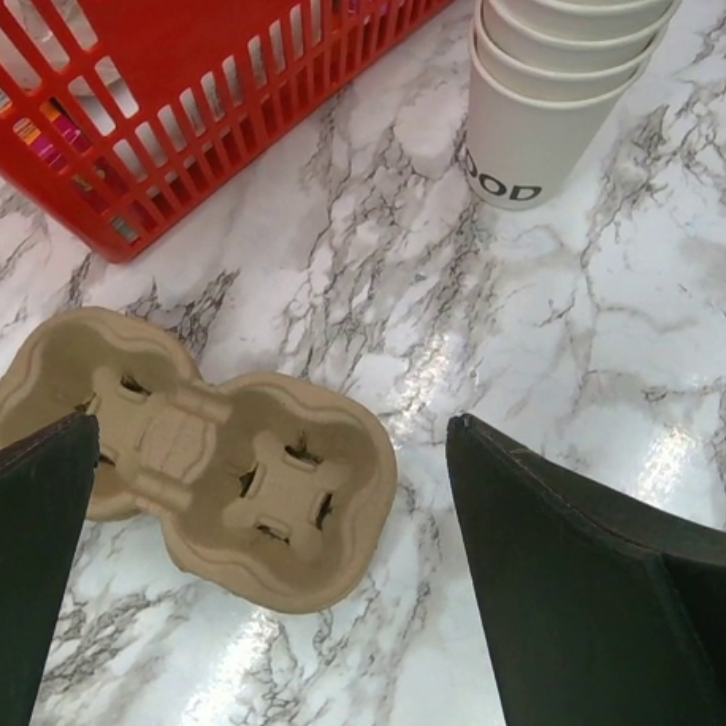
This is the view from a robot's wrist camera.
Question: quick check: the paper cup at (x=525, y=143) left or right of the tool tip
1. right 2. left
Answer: 1.

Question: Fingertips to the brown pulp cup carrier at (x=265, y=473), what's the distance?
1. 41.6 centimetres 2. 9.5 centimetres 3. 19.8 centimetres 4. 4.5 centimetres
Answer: 3.

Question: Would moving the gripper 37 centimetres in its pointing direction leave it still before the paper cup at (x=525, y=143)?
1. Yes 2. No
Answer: 2.

